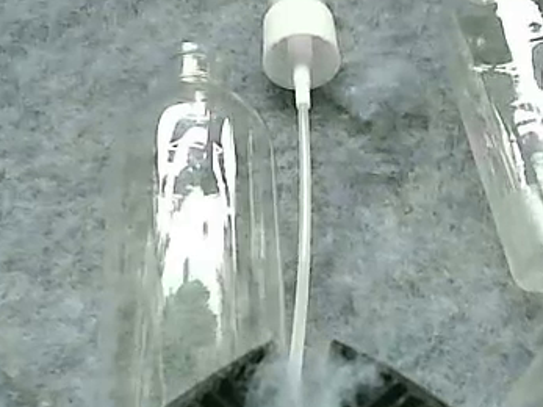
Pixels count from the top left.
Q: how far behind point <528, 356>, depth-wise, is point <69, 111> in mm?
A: 39 millimetres
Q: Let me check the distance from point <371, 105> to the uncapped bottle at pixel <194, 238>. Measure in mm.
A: 70 millimetres
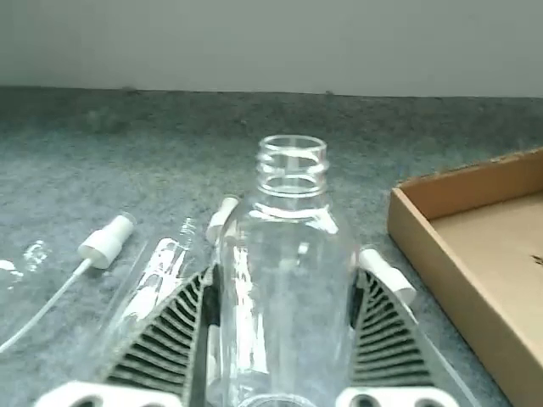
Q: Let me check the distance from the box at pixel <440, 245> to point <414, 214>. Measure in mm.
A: 28 millimetres
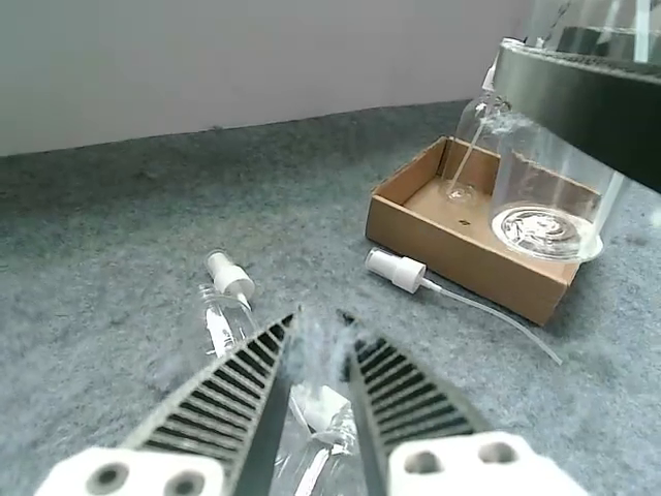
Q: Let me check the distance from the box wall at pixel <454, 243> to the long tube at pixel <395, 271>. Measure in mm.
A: 48 millimetres
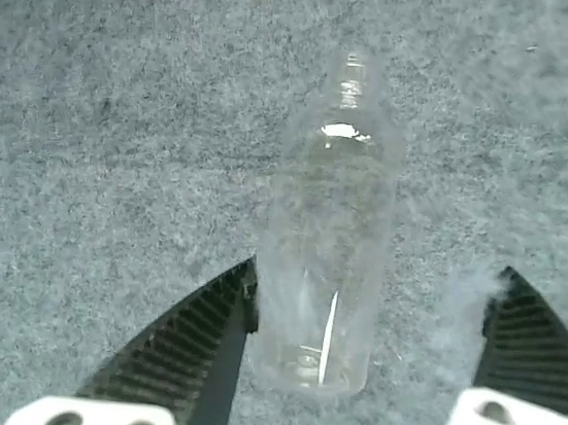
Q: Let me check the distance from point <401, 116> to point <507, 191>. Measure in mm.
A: 46 millimetres
